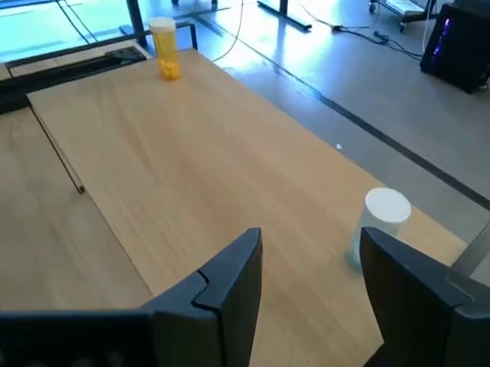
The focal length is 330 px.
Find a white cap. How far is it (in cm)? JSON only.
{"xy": [161, 24], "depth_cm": 33.1}
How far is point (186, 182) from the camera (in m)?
0.27
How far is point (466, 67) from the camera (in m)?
2.36
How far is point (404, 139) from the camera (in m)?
1.98
